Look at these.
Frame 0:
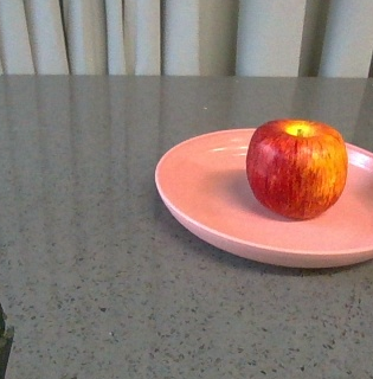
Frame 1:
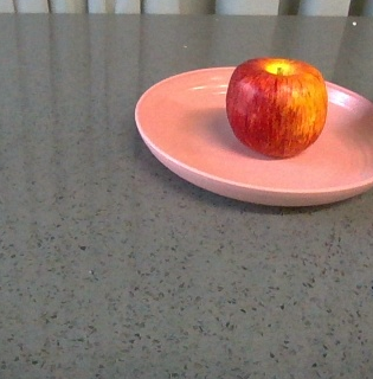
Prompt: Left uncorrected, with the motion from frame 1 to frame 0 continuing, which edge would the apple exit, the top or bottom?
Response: Bottom.

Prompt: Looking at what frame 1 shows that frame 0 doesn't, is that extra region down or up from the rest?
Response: Down.

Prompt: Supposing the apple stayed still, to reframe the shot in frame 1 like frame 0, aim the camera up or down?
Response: Up.

